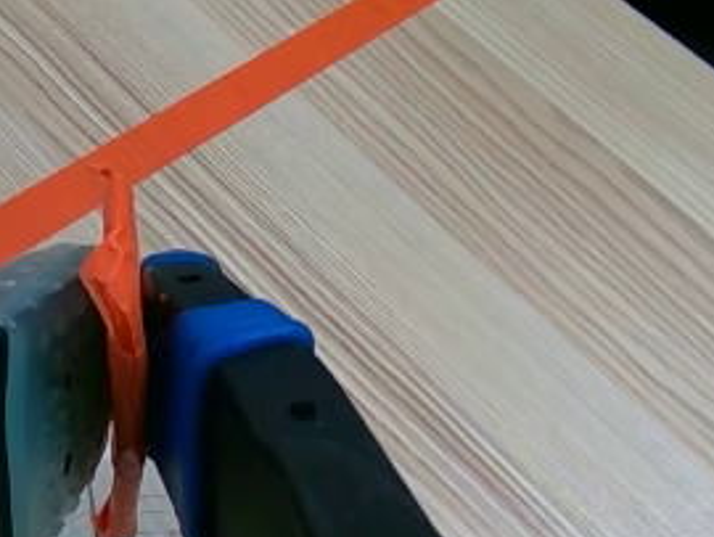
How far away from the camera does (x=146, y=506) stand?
0.939 feet

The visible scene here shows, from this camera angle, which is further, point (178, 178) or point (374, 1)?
point (374, 1)

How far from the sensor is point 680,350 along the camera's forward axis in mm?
366

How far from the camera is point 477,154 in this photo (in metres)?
0.39

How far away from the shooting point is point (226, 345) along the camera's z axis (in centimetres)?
10.1

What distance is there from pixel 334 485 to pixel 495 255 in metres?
0.29

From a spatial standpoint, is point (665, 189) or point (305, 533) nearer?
point (305, 533)

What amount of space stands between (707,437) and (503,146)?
12.5 centimetres

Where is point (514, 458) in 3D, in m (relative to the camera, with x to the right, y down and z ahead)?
(0.048, 0.059, 0.329)

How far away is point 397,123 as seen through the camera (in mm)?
391

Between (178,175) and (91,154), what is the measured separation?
31 millimetres

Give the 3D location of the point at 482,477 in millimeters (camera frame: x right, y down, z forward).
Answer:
(37, 64, 323)

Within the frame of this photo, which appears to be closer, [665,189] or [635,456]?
[635,456]

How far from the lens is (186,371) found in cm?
10.4

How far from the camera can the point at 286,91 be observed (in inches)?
15.26

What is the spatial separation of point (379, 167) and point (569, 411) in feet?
0.35

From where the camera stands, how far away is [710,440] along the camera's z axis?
34.9 cm
